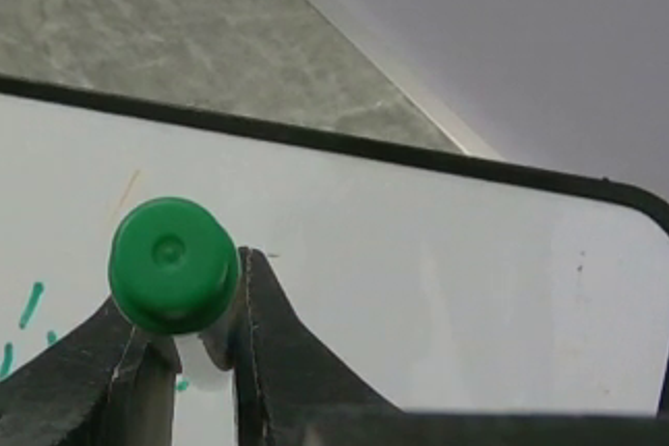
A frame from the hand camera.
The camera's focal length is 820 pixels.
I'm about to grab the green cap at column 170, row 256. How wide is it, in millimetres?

15

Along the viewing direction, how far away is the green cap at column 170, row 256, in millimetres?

99

